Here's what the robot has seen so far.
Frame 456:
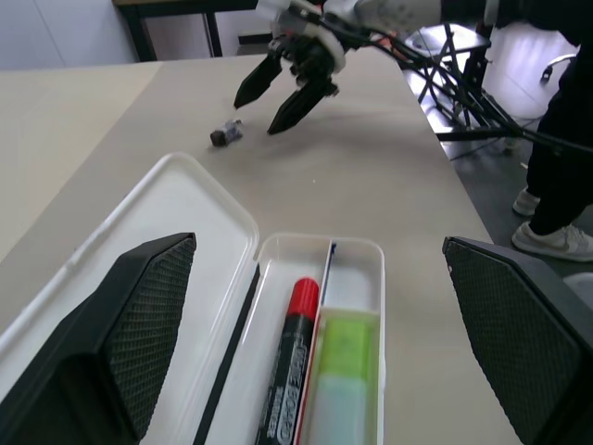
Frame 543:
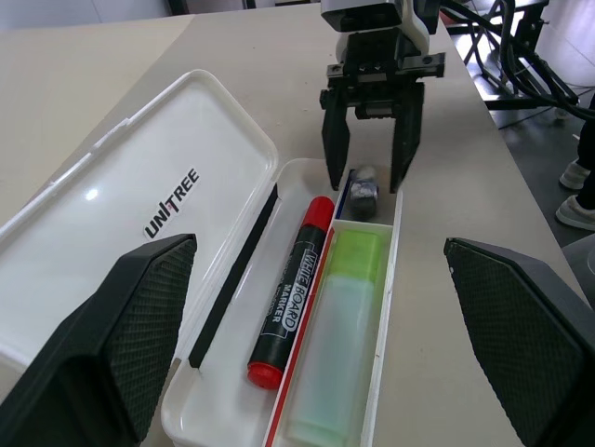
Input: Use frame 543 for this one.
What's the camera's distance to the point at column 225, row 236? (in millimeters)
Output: 207
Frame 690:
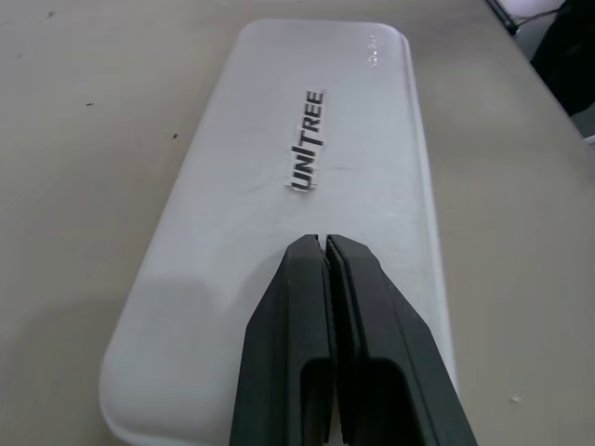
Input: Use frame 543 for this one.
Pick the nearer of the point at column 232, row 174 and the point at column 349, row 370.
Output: point at column 349, row 370
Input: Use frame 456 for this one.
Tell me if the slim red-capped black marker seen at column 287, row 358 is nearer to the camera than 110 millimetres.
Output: No.
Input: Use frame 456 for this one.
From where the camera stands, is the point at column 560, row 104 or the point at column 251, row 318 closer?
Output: point at column 251, row 318
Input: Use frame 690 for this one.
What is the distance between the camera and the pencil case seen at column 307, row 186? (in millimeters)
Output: 112
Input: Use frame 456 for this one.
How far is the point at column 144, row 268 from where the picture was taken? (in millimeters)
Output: 71
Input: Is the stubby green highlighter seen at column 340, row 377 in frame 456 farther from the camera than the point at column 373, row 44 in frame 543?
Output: No.
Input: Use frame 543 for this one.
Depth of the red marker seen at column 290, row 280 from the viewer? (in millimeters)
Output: 197
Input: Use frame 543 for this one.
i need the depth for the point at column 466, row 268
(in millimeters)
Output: 92
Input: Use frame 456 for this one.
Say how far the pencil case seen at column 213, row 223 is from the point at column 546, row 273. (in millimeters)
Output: 180
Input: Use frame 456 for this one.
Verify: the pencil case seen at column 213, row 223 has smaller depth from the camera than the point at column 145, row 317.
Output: No.
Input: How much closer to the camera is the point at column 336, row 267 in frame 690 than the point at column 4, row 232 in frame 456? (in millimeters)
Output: 246
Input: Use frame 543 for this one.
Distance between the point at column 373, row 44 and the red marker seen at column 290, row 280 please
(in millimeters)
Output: 147
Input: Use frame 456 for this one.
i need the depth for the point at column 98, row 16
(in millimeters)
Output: 966
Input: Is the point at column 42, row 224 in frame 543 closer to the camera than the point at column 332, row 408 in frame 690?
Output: No.
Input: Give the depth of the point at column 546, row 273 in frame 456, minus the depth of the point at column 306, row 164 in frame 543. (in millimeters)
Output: -209
